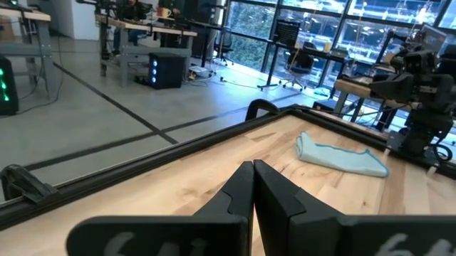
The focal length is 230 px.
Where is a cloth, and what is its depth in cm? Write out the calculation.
Location: (326, 156)
Endpoints: (295, 144), (388, 168)
Size in the image = sqrt((388 - 295)^2 + (168 - 144)^2) = 96 px
True size ≈ 21.3 cm
Distance from the camera = focal length * true size / size in the image = 230 * 21.3 / 96 = 51.0 cm
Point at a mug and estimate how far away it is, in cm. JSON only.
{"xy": [164, 11], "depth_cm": 312.5}
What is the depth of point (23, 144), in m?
1.634
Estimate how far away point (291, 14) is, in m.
4.259
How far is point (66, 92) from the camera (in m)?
2.582
